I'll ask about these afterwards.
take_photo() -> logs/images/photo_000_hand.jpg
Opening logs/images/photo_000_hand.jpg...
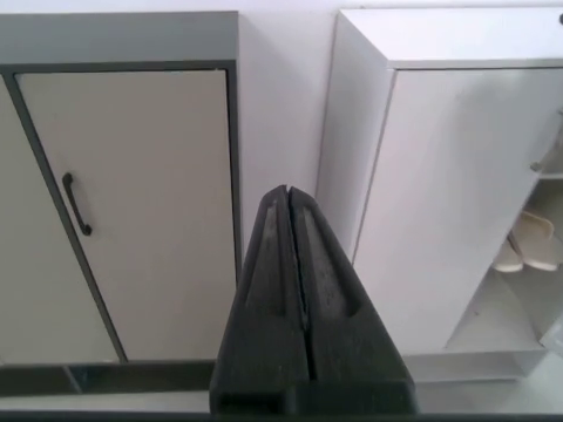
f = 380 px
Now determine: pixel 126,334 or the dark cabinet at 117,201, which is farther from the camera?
pixel 126,334
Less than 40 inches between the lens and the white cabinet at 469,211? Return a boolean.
true
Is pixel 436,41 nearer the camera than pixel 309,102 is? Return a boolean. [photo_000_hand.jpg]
true
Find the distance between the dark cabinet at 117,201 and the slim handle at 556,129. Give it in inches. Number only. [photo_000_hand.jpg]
23.2
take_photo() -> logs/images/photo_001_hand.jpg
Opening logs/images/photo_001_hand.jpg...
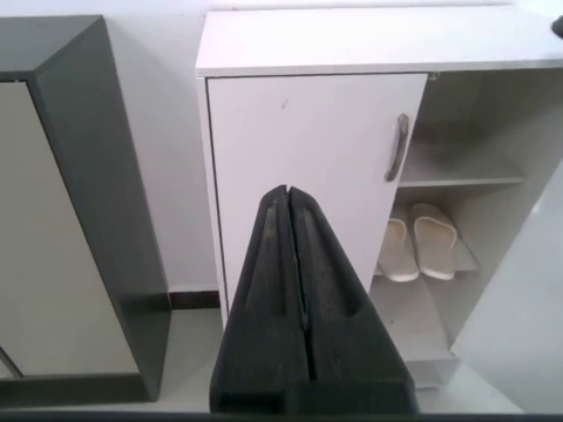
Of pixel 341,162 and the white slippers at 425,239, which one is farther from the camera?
white slippers at 425,239
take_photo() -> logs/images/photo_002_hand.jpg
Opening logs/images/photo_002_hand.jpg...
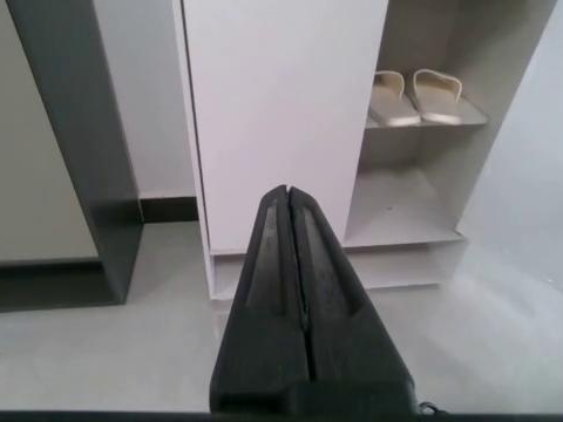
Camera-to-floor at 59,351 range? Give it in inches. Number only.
27.8
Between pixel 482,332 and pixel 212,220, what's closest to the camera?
pixel 212,220
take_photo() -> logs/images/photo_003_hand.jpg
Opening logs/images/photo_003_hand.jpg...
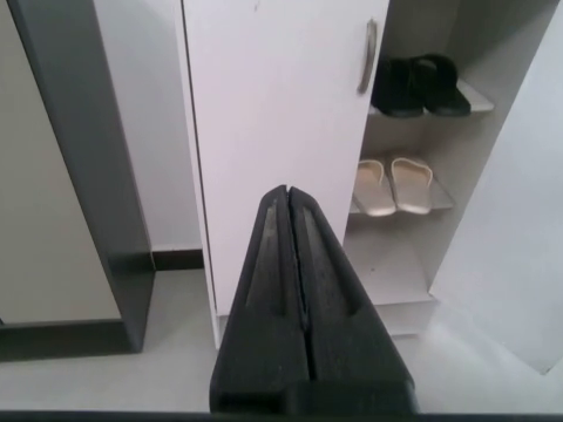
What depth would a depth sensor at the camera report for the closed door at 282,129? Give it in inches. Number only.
22.0
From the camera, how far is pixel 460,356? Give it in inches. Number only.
37.0
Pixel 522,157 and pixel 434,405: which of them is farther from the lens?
pixel 434,405
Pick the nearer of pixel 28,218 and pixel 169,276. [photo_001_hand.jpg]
pixel 28,218
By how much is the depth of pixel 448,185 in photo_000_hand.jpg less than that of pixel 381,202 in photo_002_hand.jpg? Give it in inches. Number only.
10.6
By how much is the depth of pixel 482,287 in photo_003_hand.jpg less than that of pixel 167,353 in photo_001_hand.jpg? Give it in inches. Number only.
9.0
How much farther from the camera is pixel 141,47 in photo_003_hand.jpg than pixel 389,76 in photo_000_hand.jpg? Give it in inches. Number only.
10.7
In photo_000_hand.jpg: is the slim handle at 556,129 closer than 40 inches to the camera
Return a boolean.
true
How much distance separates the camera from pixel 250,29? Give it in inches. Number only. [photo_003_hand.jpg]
18.4
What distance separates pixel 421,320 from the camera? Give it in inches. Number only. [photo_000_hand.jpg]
31.3
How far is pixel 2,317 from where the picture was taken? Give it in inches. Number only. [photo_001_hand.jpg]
25.5
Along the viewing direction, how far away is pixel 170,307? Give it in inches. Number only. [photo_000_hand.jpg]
27.6
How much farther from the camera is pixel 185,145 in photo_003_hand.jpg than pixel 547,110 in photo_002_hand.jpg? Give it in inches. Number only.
11.2
